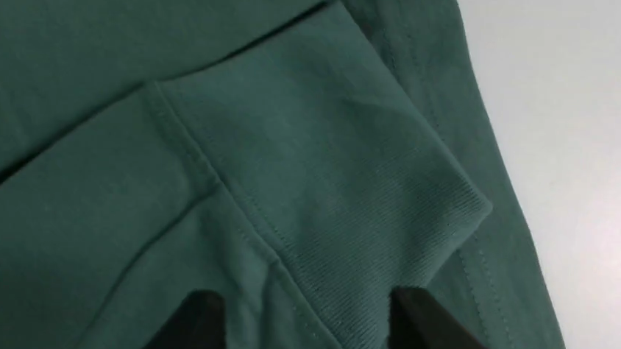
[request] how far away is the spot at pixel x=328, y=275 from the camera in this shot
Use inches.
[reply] 7.1 in or so.
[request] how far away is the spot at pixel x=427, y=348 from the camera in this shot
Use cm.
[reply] Roughly 9.3 cm.
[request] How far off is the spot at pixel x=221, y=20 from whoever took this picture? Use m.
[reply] 0.190 m, roughly.
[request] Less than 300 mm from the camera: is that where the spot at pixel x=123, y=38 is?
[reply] Yep.
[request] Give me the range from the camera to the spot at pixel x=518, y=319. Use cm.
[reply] About 19.2 cm.
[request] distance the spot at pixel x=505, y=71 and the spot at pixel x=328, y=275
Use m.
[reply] Roughly 0.081 m in a straight line.
